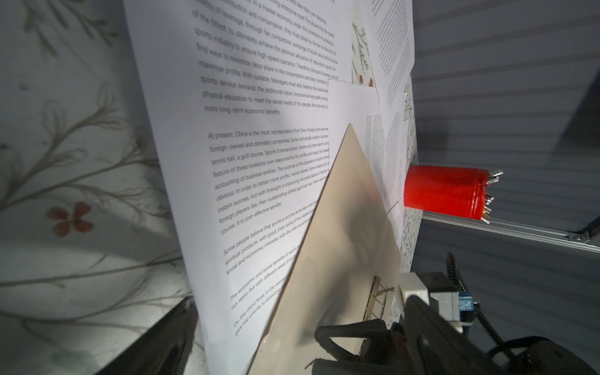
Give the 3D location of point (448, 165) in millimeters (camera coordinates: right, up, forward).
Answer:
(461, 64, 654)

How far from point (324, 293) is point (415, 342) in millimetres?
167

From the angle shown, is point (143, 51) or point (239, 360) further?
point (239, 360)

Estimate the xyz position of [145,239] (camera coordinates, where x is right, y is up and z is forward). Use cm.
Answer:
(-7.0, -2.2, 9.5)

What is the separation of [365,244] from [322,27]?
0.273m

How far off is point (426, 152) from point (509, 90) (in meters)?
0.243

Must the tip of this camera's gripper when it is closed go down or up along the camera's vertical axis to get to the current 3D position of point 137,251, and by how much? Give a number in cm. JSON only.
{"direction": "up", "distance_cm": 2.4}

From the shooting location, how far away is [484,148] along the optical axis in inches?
21.71

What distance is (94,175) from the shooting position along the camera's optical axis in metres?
0.080

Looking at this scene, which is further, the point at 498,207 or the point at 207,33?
the point at 498,207

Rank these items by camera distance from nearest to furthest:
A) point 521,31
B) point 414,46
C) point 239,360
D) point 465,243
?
point 239,360
point 521,31
point 414,46
point 465,243

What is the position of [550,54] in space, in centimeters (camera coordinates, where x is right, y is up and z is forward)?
(42.1, 20.9, 35.5)

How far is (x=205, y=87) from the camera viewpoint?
108 mm

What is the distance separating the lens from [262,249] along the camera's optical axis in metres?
0.155

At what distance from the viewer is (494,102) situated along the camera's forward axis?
452mm

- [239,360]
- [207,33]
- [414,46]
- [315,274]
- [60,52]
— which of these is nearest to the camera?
[60,52]

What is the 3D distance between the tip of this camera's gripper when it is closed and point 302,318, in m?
0.137

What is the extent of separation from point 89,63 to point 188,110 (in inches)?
1.38

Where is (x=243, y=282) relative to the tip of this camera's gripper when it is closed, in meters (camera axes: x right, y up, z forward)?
(-0.038, -0.010, 0.051)

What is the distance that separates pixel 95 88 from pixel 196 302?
105 mm

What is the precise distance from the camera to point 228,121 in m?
0.121

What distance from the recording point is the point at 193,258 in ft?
0.375

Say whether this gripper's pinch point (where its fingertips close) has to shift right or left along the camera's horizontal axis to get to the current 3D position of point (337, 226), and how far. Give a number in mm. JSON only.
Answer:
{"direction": "right", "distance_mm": 45}

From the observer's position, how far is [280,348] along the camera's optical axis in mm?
187

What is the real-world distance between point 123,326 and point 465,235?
101.6 centimetres

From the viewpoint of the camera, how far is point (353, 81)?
236 mm

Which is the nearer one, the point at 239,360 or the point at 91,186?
the point at 91,186
